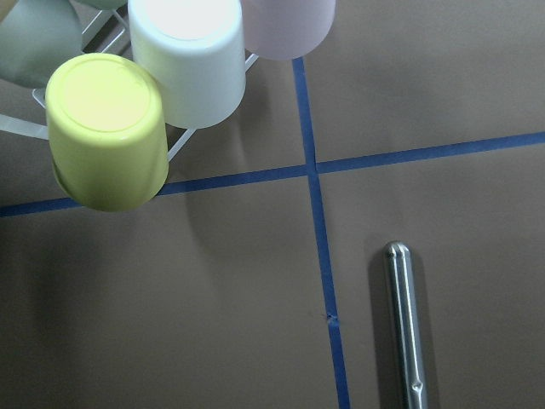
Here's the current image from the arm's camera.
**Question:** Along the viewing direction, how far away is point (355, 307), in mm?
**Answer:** Looks like 347 mm.

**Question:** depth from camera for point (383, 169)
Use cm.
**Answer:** Approximately 34.3 cm.

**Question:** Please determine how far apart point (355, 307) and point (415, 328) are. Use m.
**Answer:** Approximately 0.052 m.

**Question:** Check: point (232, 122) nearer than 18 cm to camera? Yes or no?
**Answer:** No

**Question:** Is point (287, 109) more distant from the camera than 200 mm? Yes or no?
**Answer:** Yes

